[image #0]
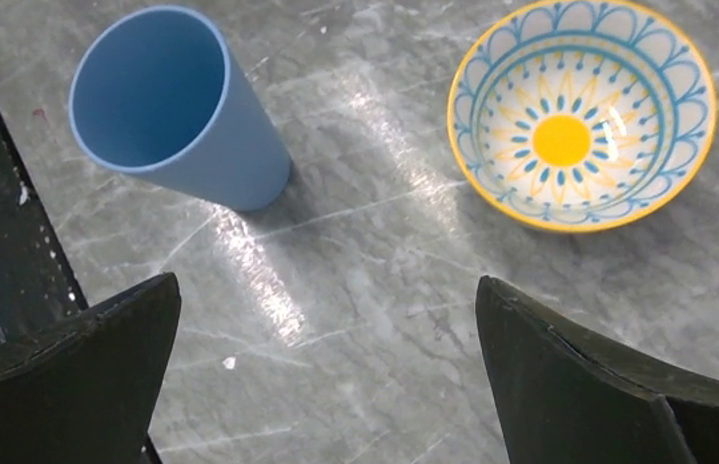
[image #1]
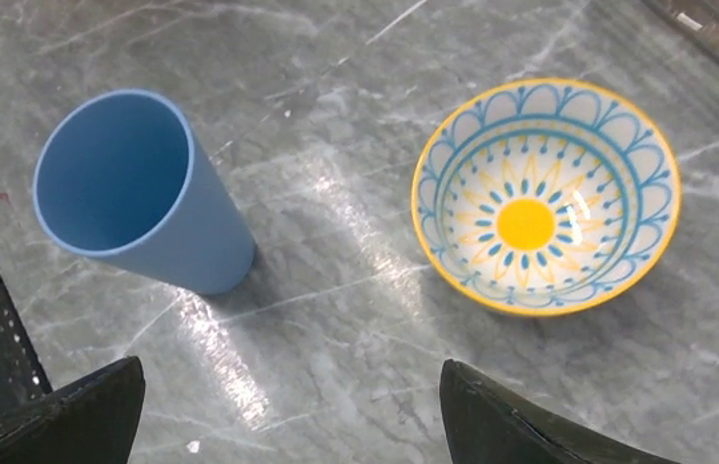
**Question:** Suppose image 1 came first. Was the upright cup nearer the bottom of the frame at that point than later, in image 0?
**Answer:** yes

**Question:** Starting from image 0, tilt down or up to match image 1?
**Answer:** up

